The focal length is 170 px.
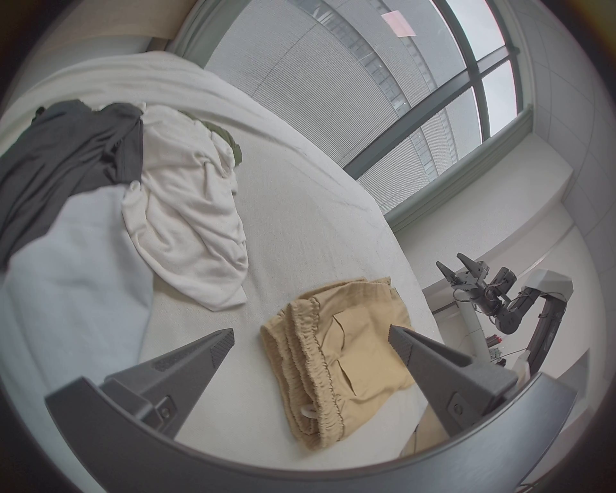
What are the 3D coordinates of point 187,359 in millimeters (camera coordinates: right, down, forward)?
(-47, 44, 48)

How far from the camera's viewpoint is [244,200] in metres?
0.254

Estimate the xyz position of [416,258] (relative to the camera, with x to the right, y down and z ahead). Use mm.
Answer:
(1300, 143, 1768)

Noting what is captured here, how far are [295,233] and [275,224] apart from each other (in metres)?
0.042

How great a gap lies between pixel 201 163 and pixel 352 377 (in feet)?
1.068

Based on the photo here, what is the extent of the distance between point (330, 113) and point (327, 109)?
0.043m

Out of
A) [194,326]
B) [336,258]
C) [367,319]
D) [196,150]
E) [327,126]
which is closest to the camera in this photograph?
[194,326]

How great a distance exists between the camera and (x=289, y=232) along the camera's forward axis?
29.4 cm

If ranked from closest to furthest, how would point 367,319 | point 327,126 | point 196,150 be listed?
point 196,150, point 367,319, point 327,126

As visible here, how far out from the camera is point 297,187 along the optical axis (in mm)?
412

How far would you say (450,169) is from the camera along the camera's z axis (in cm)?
129.8

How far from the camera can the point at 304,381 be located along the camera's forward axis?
0.130m

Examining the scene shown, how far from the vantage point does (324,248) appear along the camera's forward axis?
0.349 m

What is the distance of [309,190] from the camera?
0.458m

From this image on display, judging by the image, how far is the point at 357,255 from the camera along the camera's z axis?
449 mm

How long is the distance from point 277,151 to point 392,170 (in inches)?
54.92

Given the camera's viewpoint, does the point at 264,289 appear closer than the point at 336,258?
Yes

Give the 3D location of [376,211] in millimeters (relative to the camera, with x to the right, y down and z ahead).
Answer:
(528, -271, 1196)

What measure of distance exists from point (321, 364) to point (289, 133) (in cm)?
87.0

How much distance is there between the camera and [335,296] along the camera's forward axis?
0.647ft

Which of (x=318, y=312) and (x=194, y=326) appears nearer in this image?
(x=194, y=326)

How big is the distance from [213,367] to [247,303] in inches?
4.37

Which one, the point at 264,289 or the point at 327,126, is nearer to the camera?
the point at 264,289
